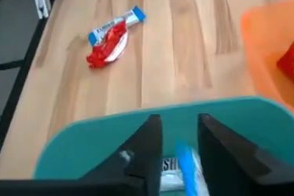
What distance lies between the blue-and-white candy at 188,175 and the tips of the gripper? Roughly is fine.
The fingertips are 12 centimetres from the blue-and-white candy at 188,175.
